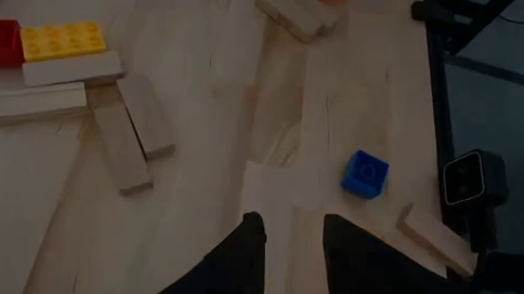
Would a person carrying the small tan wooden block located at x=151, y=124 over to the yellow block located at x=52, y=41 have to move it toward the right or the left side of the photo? left
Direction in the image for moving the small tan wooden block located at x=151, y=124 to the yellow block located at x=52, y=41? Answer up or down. up
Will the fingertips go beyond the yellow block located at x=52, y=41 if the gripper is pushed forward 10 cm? no
